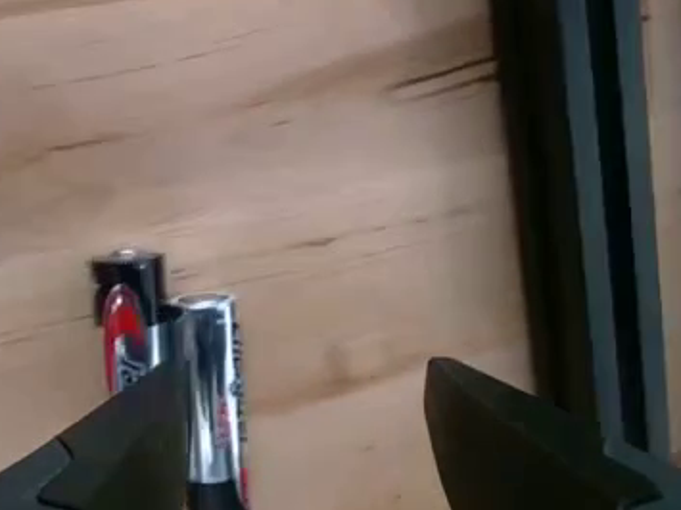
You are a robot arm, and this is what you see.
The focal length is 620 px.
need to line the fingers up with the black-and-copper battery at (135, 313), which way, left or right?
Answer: The black-and-copper battery at (135, 313) is positioned to the gripper's left.
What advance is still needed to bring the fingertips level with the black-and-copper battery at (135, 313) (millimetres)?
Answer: The approach-axis offset between the TCP and the black-and-copper battery at (135, 313) is 14 mm.
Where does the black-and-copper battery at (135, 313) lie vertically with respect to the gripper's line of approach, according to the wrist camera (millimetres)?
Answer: The vertical component of the black-and-copper battery at (135, 313)'s offset from the gripper axis, in the wrist image, is 7 mm up.
